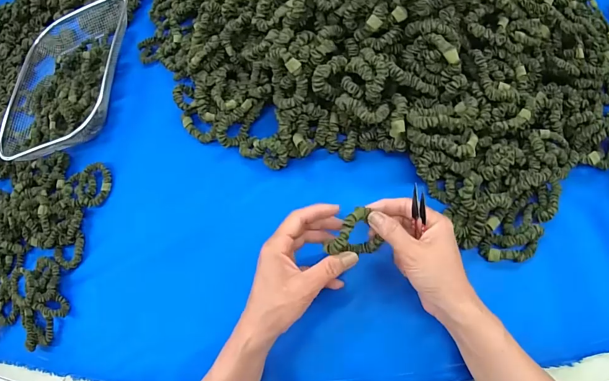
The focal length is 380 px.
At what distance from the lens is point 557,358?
325mm

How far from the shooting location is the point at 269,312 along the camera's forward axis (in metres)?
0.327

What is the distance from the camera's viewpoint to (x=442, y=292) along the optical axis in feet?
1.018

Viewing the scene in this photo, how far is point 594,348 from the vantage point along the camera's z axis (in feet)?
1.034

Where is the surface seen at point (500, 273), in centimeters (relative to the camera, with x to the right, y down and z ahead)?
(22.2, 9.2, 38.4)

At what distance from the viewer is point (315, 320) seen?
1.336 feet

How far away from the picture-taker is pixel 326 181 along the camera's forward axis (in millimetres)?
470

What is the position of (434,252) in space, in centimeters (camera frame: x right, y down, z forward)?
(11.4, 5.4, 32.1)

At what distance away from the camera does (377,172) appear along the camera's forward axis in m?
0.466

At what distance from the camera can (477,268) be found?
1.292ft

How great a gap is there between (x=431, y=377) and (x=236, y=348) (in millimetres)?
205

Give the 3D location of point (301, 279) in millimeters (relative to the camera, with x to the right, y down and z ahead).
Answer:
(-3, 79, 334)

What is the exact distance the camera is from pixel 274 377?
381 mm
